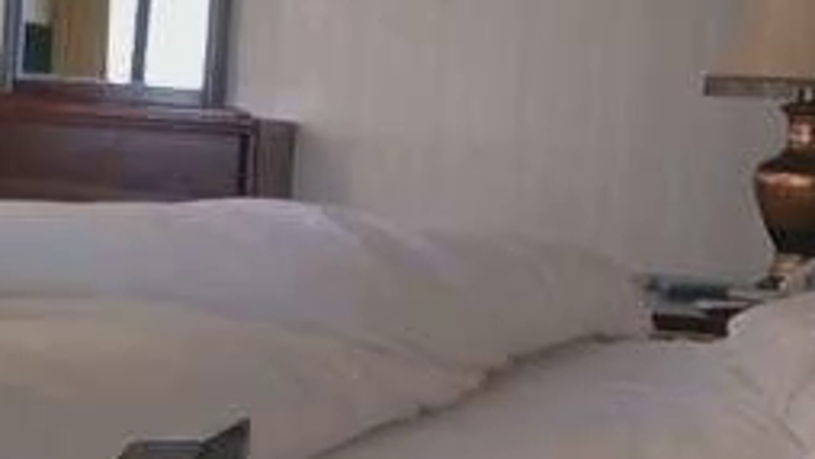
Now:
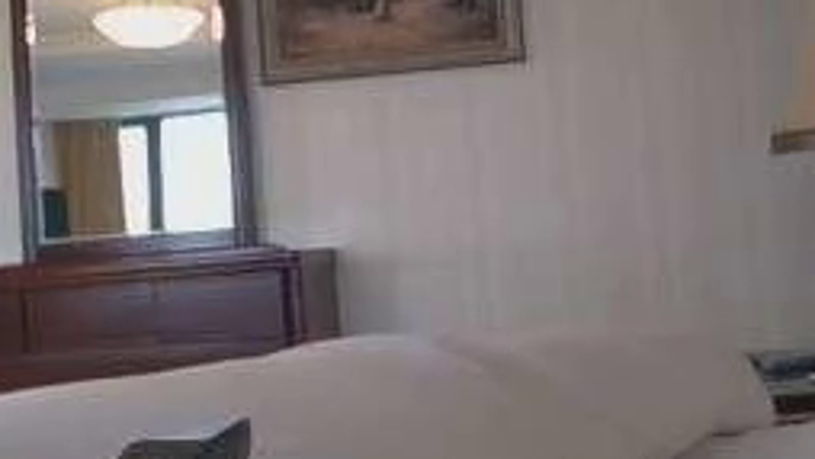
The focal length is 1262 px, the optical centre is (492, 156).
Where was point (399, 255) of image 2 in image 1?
[355, 137]
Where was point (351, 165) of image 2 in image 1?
[323, 45]
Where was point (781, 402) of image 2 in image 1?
[659, 320]
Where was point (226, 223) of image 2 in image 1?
[196, 83]
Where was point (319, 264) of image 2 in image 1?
[278, 135]
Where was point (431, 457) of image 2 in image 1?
[306, 309]
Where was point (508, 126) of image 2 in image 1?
[478, 31]
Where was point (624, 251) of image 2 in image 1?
[569, 166]
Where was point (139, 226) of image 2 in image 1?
[119, 73]
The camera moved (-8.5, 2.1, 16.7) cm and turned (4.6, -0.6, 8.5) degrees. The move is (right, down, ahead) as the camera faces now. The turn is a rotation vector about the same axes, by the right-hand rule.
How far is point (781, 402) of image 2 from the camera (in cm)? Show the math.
Match in image 1: (659, 320)
Lens distortion: small
Without the rotation = (659, 320) rotated by (-4.6, 0.6, -8.5) degrees = (705, 396)
Shift in x = 705 − 781 = -76 px
Pixels from centre = 705 − 492 = 213 px
Depth = (focal length × move right − pixels from centre × move ahead) ÷ shift = (1262 × (-8.5) − 213 × 16.7) ÷ (-76) = (-10727 − 3557.1) ÷ (-76) = -14284.1 ÷ (-76) = 187.9 cm
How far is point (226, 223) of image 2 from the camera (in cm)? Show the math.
Match in image 1: (196, 83)
Lens distortion: small
Without the rotation = (196, 83) rotated by (-4.6, 0.6, -8.5) degrees = (210, 228)
Shift in x = 210 − 226 = -16 px
Pixels from centre = 210 − 492 = -282 px
Depth = (focal length × move right − pixels from centre × move ahead) ÷ shift = (1262 × (-8.5) − (-282) × 16.7) ÷ (-16) = (-10727 − (-4709.4)) ÷ (-16) = -6017.6 ÷ (-16) = 376.1 cm
